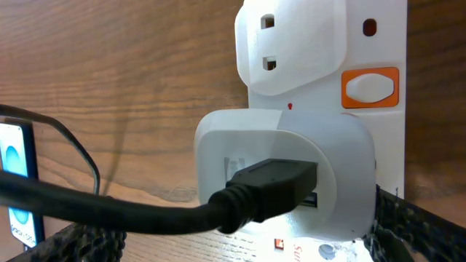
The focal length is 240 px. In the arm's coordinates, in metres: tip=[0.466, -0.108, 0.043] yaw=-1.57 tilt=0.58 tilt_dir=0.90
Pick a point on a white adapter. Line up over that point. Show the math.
White adapter: pixel (328, 167)
Spot straight below the gripper: (272, 180)
Offset right in the image ≈ 0.036 m
Offset up in the image ≈ 0.026 m
Image right, in the arm's axes = (cos(yaw), sin(yaw)) = (cos(-1.57), sin(-1.57)) = (0.001, -1.000)
Image up, in the arm's axes = (-sin(yaw), cos(yaw)) = (1.000, 0.001)
Move = offset right · image right + offset up · image up = 0.036 · (0.001, -1.000) + 0.026 · (1.000, 0.001) = (0.026, -0.036) m
Target = tip + move = (0.466, -0.108) + (0.026, -0.036) = (0.492, -0.144) m
Length of the move = √(0.026² + (-0.036)²) = 0.044 m
Lined up before moving (within 0.02 m)? 0.044 ≥ 0.02, so no
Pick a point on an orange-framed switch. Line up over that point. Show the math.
Orange-framed switch: pixel (371, 86)
Spot straight below the gripper: (272, 180)
Offset right in the image ≈ 0.048 m
Offset up in the image ≈ 0.053 m
Image right, in the arm's axes = (cos(yaw), sin(yaw)) = (cos(-1.57), sin(-1.57)) = (0.001, -1.000)
Image up, in the arm's axes = (-sin(yaw), cos(yaw)) = (1.000, 0.001)
Move = offset right · image right + offset up · image up = 0.048 · (0.001, -1.000) + 0.053 · (1.000, 0.001) = (0.053, -0.048) m
Target = tip + move = (0.466, -0.108) + (0.053, -0.048) = (0.519, -0.156) m
Length of the move = √(0.053² + (-0.048)²) = 0.072 m
Lined up before moving (within 0.02 m)? 0.072 ≥ 0.02, so no
